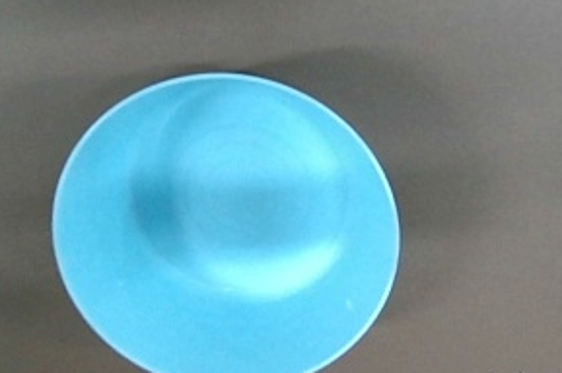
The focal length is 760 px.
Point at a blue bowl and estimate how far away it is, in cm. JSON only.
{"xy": [226, 232], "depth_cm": 31.2}
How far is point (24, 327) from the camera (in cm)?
32.6
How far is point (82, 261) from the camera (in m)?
0.278
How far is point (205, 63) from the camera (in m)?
0.291
